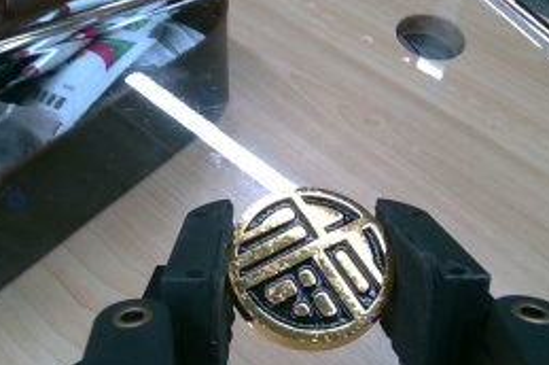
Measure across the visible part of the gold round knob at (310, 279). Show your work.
Actual size ~ 3.3 cm
Endpoints: (310, 189), (310, 349)
Apparent size = 349 - 189 = 160 px
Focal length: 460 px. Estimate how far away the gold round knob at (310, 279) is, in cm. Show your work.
Distance = focal length * actual size / apparent size = 460 * 3.3 / 160 = 9.5 cm
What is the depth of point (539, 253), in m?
0.24
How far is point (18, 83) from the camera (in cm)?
23.5
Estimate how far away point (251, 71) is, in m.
0.30
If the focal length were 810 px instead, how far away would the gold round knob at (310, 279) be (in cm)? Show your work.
Distance = focal length * actual size / apparent size = 810 * 3.3 / 160 = 16.7 cm
